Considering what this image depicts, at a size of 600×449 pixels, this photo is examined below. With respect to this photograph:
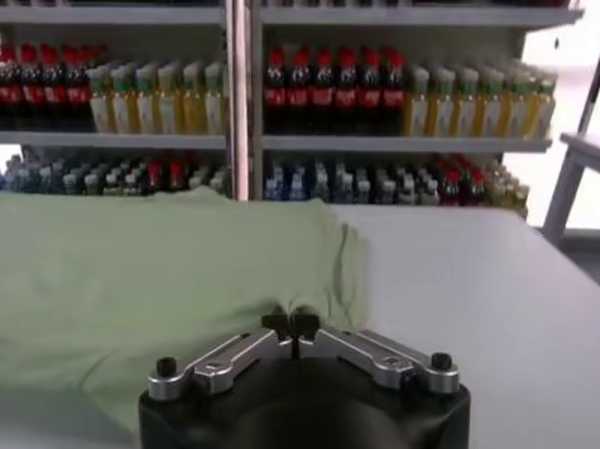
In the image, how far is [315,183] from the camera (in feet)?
4.505

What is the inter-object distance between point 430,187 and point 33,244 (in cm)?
113.7

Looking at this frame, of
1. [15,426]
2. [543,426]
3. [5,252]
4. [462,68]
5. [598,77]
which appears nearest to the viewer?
[15,426]

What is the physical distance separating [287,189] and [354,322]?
105.1 centimetres

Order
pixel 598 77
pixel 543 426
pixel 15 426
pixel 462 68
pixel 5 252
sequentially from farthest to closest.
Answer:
pixel 462 68 > pixel 598 77 > pixel 5 252 > pixel 543 426 > pixel 15 426

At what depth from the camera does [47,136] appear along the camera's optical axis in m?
1.271

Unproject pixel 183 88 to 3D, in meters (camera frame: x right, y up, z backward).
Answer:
(-0.357, 0.415, -1.268)

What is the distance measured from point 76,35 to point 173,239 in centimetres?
134.7

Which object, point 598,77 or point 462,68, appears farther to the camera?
point 462,68

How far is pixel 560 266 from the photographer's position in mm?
490

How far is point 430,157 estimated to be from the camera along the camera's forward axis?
1.525 m

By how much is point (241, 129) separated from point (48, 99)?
2.027ft

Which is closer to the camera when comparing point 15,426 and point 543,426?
point 15,426

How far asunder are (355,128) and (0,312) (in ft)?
3.610

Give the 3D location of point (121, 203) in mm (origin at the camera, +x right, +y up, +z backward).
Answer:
(-264, 31, -607)

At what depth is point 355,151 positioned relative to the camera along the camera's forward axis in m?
1.533

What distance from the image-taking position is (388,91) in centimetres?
125.0

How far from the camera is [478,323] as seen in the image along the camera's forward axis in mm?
390

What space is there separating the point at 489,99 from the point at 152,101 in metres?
1.002

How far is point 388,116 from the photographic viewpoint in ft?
4.243

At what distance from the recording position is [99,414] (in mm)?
274

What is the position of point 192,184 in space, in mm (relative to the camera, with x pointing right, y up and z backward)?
(-351, 129, -1351)

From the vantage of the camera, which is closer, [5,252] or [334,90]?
[5,252]
